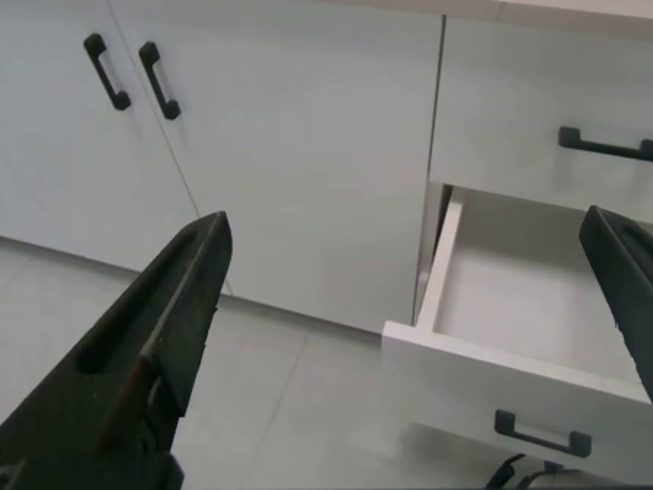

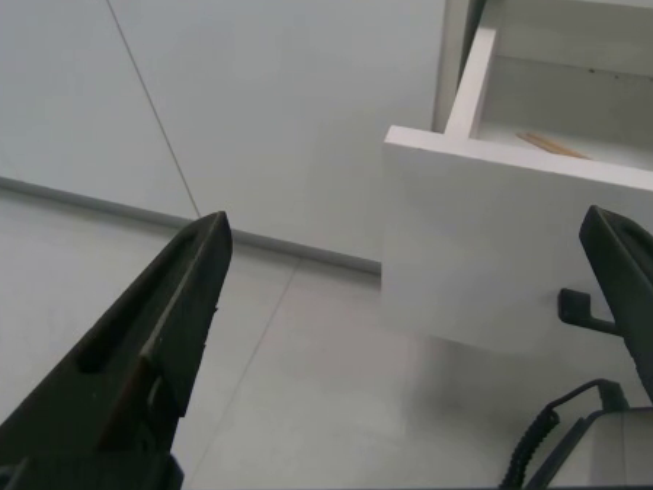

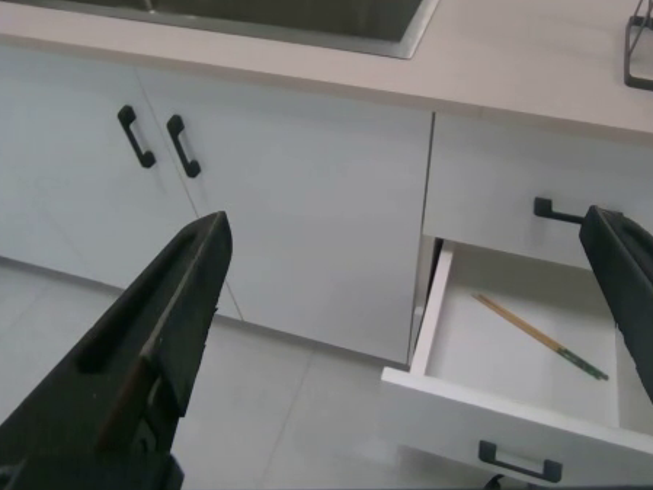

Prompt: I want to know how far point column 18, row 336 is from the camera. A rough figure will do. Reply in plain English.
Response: The distance between the lens and point column 18, row 336 is 1216 mm.

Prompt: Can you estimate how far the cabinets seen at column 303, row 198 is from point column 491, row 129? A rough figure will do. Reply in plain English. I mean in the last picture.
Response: Taking depth into account, point column 491, row 129 and the cabinets seen at column 303, row 198 are 287 mm apart.

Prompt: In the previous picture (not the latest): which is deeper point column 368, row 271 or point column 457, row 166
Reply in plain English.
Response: Of point column 368, row 271 and point column 457, row 166, the more remote from the camera is point column 368, row 271.

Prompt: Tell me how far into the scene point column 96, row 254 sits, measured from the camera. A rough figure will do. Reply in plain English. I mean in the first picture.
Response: Point column 96, row 254 appears at a camera distance of 1022 mm.

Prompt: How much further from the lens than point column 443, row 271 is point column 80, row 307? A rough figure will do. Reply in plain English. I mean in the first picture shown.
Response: From the camera, point column 80, row 307 is more distant than point column 443, row 271 by 587 mm.

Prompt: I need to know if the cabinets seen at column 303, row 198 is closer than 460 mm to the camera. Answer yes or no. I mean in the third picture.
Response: no

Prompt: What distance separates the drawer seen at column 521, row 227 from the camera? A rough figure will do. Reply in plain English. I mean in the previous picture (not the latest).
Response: Relative to the camera, the drawer seen at column 521, row 227 sits at a depth of 297 mm.

